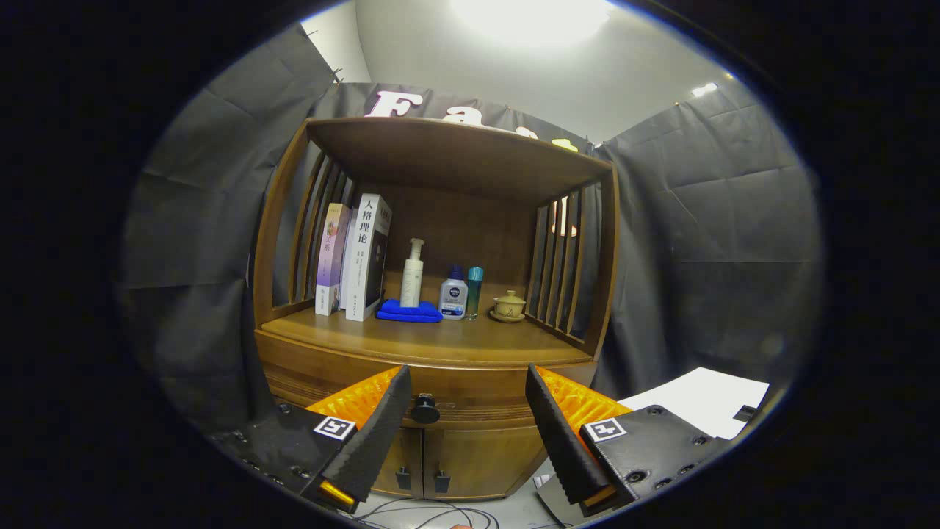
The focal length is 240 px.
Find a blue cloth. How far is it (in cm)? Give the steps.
Pixel: (426, 314)
Endpoints: (379, 309), (441, 313)
Size in the image = sqrt((441 - 379)^2 + (313 - 309)^2) = 62 px
Actual size: about 12.8 cm
Depth = focal length * actual size / size in the image = 240 * 12.8 / 62 = 49.5 cm
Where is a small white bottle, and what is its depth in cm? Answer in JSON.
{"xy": [413, 272], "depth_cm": 52.8}
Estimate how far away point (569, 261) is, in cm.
49.1
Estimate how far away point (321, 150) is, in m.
0.352
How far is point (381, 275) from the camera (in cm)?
54.5
